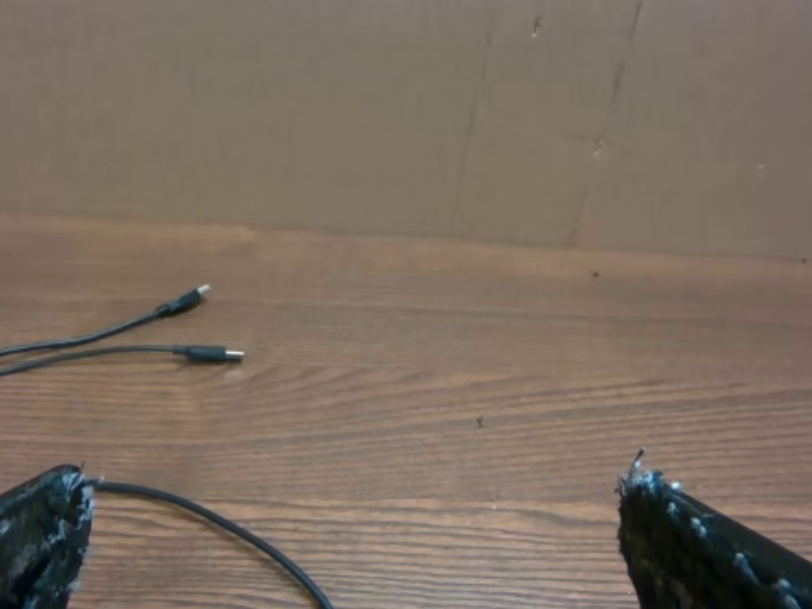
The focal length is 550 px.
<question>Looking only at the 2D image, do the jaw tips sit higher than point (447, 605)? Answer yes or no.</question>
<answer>yes</answer>
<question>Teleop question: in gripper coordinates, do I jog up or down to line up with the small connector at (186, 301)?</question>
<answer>down</answer>
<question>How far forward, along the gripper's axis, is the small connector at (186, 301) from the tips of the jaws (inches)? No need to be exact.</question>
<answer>13 inches</answer>
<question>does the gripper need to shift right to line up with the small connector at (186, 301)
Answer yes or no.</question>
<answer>no</answer>
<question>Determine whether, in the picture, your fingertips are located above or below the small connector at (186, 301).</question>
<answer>below</answer>
